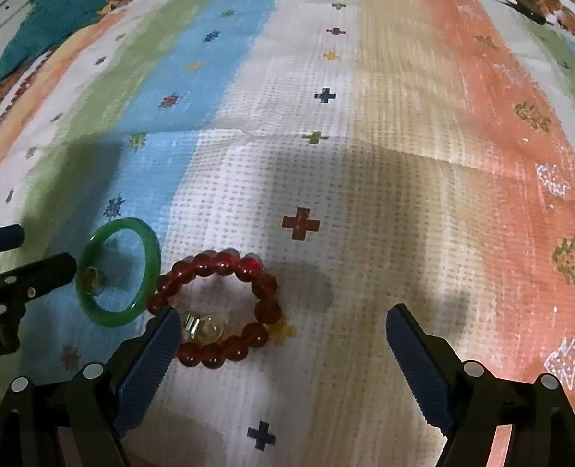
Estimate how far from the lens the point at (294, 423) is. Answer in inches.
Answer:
about 4.8 inches
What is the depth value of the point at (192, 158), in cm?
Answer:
about 19.6 centimetres
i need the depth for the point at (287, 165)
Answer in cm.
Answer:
about 17.9 centimetres
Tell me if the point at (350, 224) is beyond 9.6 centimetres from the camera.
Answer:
yes
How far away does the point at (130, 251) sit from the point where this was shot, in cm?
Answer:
about 17.5 centimetres
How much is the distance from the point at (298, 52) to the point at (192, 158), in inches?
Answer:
about 5.7 inches
